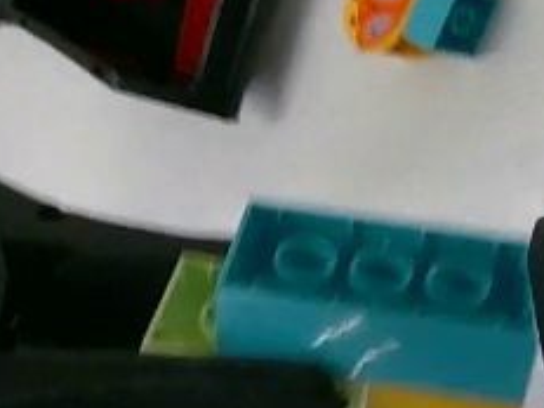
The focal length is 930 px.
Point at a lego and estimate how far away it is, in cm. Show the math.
Location: (389, 305)
Edge pixels: (367, 380), (389, 224)
Size in pixels = sqrt((389 - 367)**2 + (380 - 224)**2) = 158 px
Real size ~ 3.4 cm
Depth = focal length * real size / size in pixels = 930 * 3.4 / 158 = 20.0 cm
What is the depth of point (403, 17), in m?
0.407
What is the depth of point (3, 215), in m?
0.233
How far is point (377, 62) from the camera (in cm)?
45.8
